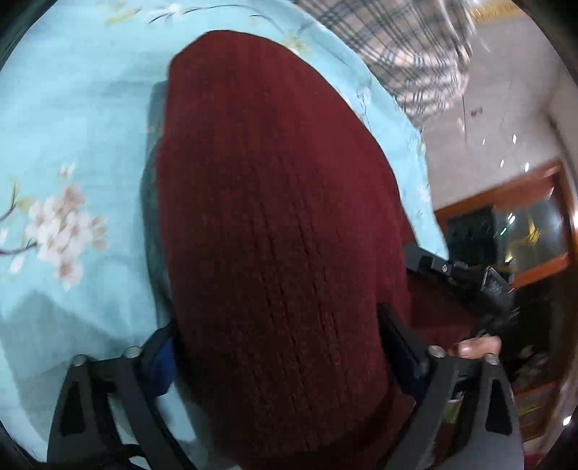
Tell me the distance from the viewpoint to point (326, 363). A rough figure will do. It's about 6 cm away.
Can you tell me which is farther away, point (436, 205) or point (336, 62)? Point (436, 205) is further.
Estimate the distance from the camera to point (439, 202). A rough figure will do. 144 cm.
